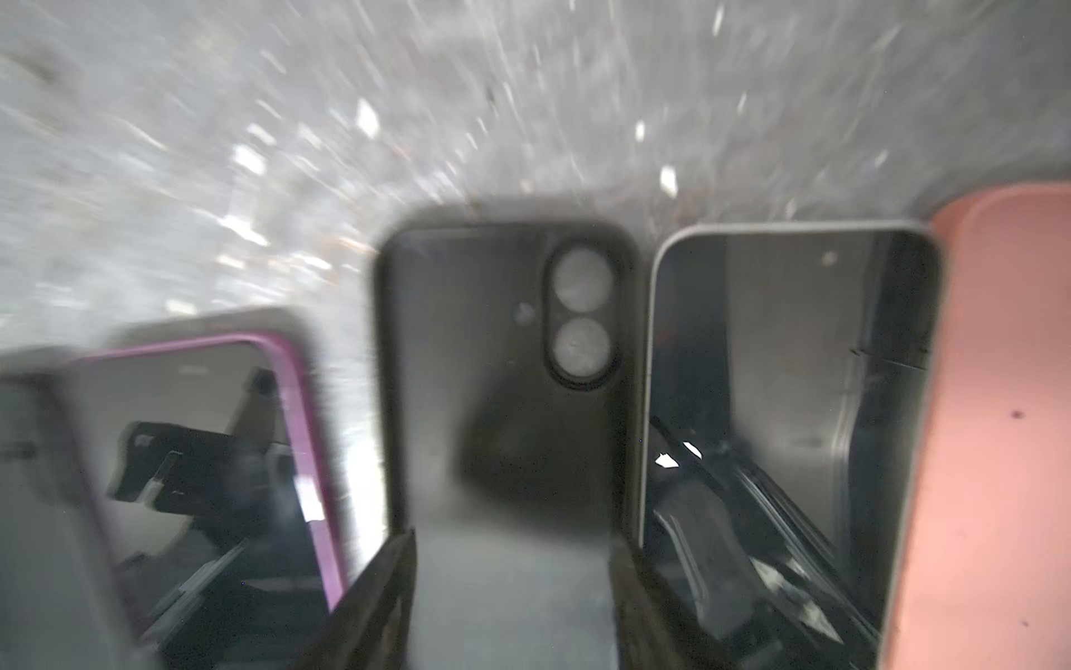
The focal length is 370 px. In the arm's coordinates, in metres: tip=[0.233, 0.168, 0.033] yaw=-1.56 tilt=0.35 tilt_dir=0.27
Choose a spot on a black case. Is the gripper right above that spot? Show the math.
Black case: pixel (511, 443)
Where the gripper would land: (515, 500)
Error right in the image: about -0.001 m
Error up in the image: about 0.018 m
Image right, in the arm's axes = (cos(yaw), sin(yaw)) = (cos(-1.56), sin(-1.56)) = (0.011, -1.000)
Image up, in the arm's axes = (-sin(yaw), cos(yaw)) = (1.000, 0.011)
Move = error right * image right + error up * image up = -0.001 * (0.011, -1.000) + 0.018 * (1.000, 0.011) = (0.018, 0.001) m
Goal = tip + move = (0.233, 0.168) + (0.018, 0.001) = (0.251, 0.169) m
Length of the move = sqrt(0.018^2 + 0.001^2) = 0.018 m
Lined up (within 0.02 m)? 0.018 < 0.02, so yes
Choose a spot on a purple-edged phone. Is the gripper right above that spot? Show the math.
Purple-edged phone: pixel (191, 412)
Where the gripper would land: (515, 500)
Error right in the image: about -0.100 m
Error up in the image: about 0.025 m
Image right, in the arm's axes = (cos(yaw), sin(yaw)) = (cos(-1.56), sin(-1.56)) = (0.011, -1.000)
Image up, in the arm's axes = (-sin(yaw), cos(yaw)) = (1.000, 0.011)
Move = error right * image right + error up * image up = -0.100 * (0.011, -1.000) + 0.025 * (1.000, 0.011) = (0.024, 0.100) m
Goal = tip + move = (0.233, 0.168) + (0.024, 0.100) = (0.257, 0.268) m
Length of the move = sqrt(0.024^2 + 0.100^2) = 0.103 m
Lined up (within 0.02 m)? 0.103 >= 0.02, so no
